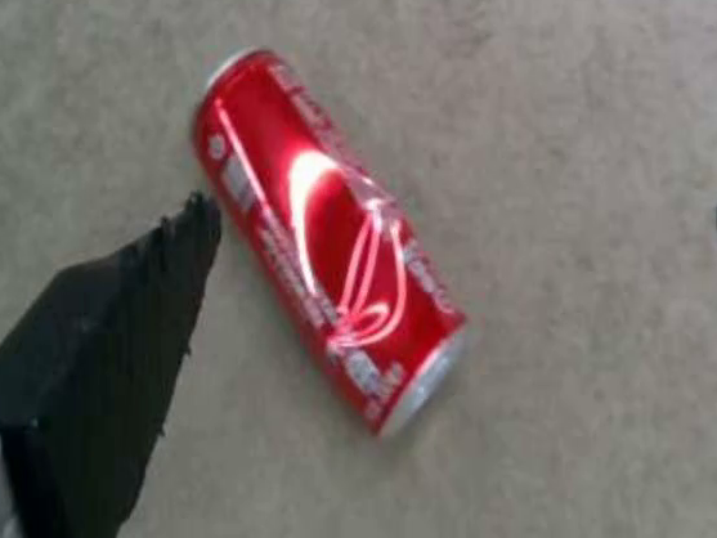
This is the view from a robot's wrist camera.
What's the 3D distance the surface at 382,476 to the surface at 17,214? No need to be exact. Looks like 20 centimeters.
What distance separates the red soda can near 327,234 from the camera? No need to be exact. The depth is 28 centimeters.
